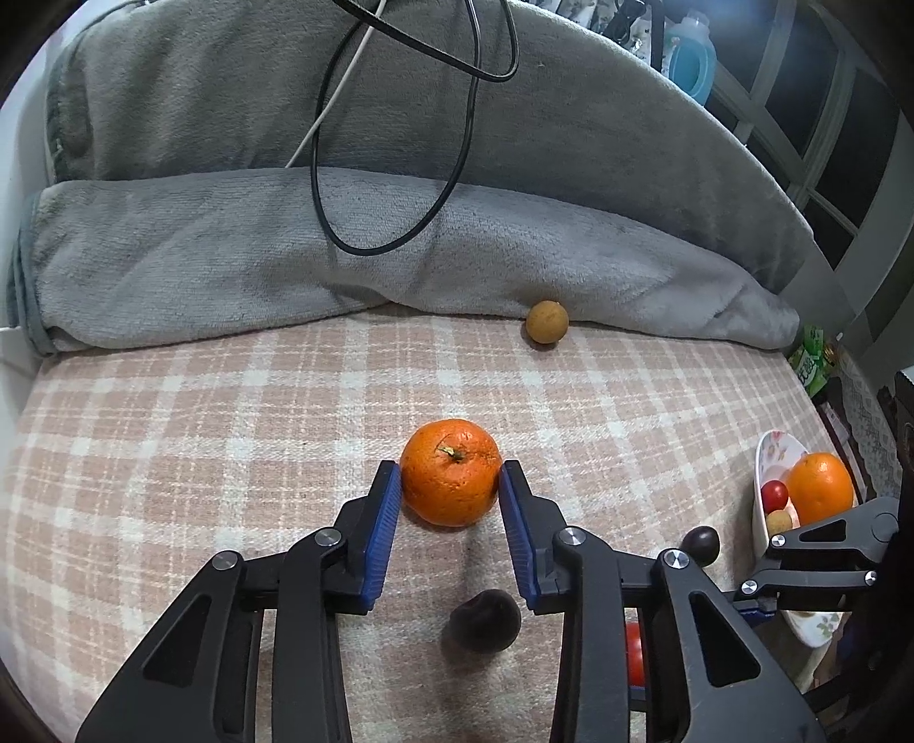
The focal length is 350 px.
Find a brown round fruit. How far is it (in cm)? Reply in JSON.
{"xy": [547, 322], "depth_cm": 20.0}
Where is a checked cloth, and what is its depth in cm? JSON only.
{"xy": [200, 429], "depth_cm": 12.6}
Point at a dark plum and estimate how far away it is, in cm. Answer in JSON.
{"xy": [484, 620], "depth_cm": 9.6}
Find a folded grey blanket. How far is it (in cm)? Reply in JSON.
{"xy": [286, 246], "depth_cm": 15.4}
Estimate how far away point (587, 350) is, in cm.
22.5
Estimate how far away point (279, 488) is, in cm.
12.3
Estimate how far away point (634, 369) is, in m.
0.227
